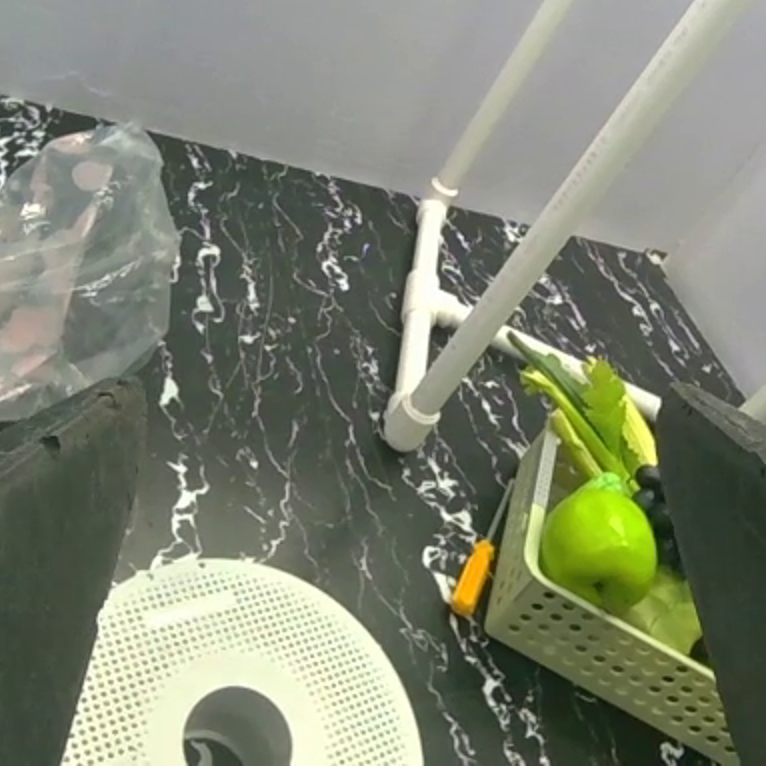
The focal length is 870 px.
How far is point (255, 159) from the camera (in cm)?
94.5
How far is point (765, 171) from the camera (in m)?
1.16
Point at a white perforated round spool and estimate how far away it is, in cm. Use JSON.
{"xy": [211, 625], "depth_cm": 45.1}
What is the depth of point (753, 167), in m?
1.17
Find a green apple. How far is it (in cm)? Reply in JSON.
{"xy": [599, 541], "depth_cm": 55.2}
